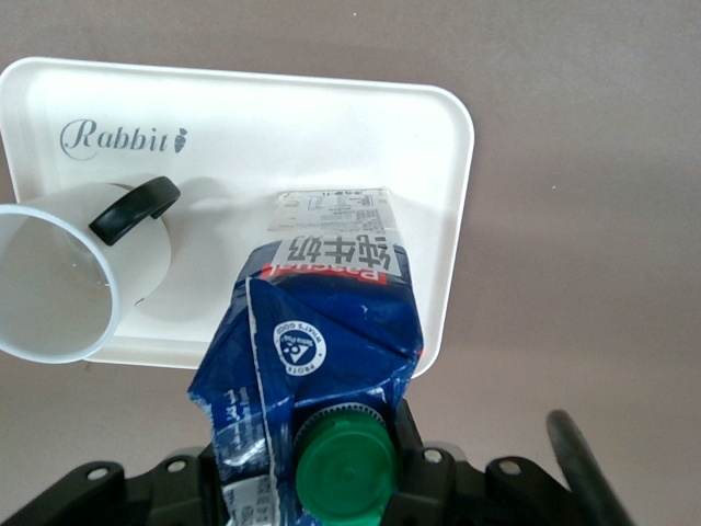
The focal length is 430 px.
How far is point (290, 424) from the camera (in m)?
0.12
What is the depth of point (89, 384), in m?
0.36
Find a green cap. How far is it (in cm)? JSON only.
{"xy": [346, 466], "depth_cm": 11.8}
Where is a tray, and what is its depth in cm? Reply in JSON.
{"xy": [239, 139], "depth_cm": 28.2}
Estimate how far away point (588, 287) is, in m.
0.32
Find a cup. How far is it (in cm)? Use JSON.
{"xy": [81, 287], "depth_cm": 29.9}
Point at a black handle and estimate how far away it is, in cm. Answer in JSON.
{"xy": [151, 197], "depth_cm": 23.8}
